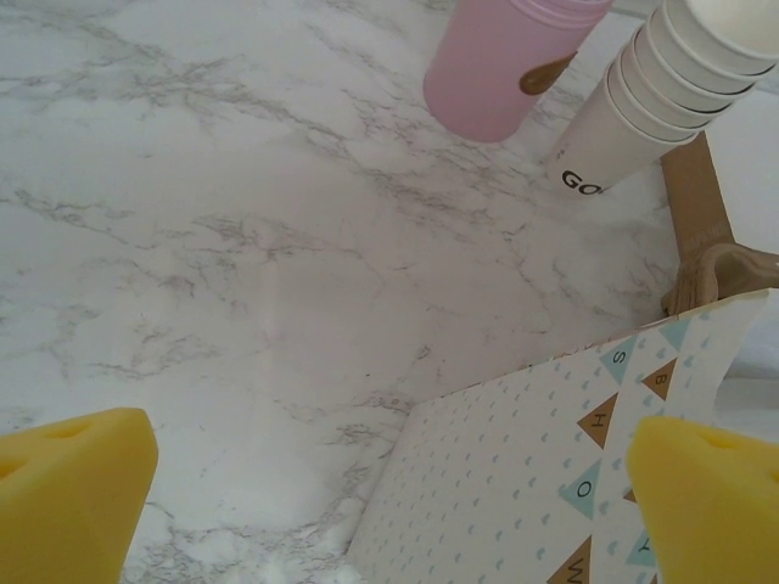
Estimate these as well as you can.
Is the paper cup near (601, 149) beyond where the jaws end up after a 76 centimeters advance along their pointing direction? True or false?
false
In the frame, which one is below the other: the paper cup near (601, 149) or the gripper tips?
the gripper tips
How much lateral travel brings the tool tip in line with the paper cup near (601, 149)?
right 170 millimeters
